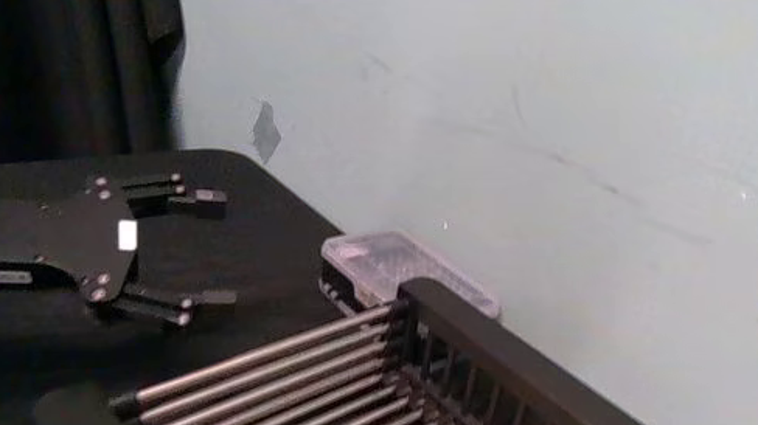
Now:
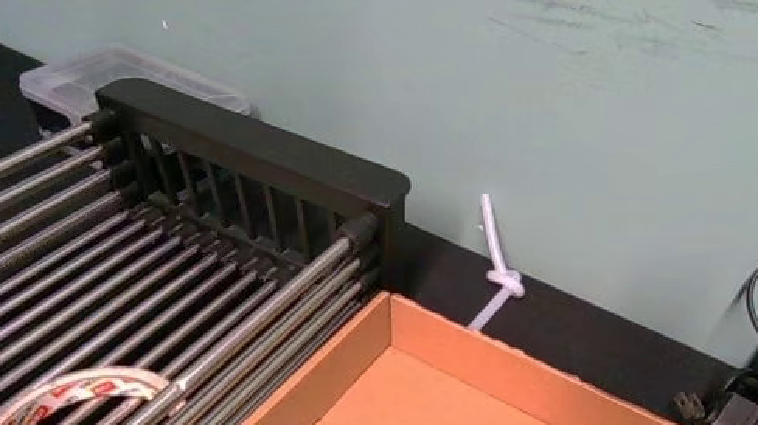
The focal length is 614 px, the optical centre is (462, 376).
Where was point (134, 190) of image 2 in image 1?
[395, 360]
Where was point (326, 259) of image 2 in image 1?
out of view
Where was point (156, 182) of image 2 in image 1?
[413, 356]
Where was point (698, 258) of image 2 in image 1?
out of view
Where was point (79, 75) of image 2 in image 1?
[368, 249]
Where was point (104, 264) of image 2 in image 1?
[358, 421]
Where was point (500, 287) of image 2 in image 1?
out of view
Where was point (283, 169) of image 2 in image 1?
[548, 400]
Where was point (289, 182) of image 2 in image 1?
[549, 410]
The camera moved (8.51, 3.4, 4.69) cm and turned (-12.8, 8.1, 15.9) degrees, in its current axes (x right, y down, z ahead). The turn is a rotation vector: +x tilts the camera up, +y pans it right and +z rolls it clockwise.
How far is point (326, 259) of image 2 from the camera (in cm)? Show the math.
In image 1: out of view, so can't triangulate
Depth by eye ≈ 28.7 cm
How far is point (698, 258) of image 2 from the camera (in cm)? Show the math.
In image 1: out of view, so can't triangulate
Depth by eye ≈ 34.3 cm
